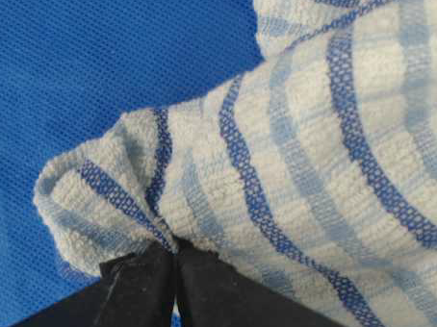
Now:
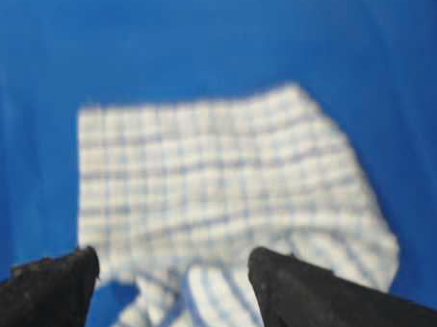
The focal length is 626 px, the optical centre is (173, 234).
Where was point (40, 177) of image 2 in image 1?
out of view
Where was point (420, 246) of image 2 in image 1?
out of view
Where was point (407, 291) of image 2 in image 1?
out of view
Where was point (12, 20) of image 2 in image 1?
out of view
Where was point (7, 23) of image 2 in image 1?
out of view
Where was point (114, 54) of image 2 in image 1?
out of view
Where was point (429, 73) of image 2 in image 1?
out of view
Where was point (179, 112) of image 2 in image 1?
out of view
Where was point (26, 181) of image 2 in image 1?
out of view
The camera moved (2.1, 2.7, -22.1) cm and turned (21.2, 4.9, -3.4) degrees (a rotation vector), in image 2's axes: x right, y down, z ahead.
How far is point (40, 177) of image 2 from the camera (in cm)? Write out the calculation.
In image 1: out of view, so can't triangulate
Depth ≈ 39.6 cm
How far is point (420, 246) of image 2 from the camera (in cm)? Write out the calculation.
In image 1: out of view, so can't triangulate
Depth ≈ 37.5 cm
